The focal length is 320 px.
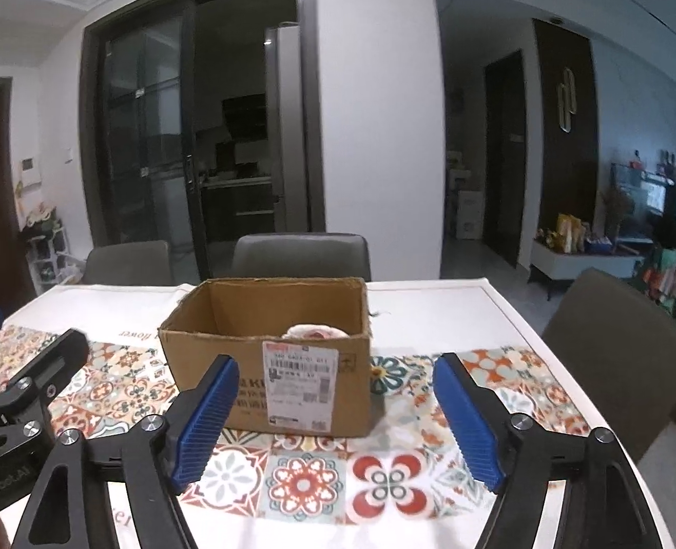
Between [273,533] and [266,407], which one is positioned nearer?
[273,533]

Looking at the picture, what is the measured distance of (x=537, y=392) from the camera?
14.96 inches

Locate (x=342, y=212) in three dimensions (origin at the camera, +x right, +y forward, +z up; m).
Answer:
(0.020, 1.537, 0.306)

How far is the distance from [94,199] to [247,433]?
6.694ft

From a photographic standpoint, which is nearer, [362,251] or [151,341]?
[151,341]

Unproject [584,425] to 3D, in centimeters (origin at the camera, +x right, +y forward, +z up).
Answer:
(34.0, 29.9, -20.9)

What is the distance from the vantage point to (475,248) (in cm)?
328.9

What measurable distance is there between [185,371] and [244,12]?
277.2cm

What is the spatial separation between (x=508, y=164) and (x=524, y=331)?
2.827m

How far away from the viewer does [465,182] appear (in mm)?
3530

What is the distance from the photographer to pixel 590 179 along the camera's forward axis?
2017 mm

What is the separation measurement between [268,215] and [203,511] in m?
3.383

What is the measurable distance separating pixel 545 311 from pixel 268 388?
7.418 ft

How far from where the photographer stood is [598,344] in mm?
403

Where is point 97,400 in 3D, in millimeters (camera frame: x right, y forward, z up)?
(-391, 375, -206)

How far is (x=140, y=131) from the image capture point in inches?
58.85

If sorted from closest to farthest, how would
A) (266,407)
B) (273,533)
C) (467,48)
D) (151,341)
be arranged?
(273,533) < (266,407) < (151,341) < (467,48)

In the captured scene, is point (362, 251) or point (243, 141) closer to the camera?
point (362, 251)

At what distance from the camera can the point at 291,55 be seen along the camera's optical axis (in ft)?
4.538

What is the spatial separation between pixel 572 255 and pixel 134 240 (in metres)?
3.099

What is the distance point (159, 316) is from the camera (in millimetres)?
645

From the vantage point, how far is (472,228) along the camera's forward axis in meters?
3.450

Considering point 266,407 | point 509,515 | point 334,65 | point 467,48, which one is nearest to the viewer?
point 509,515
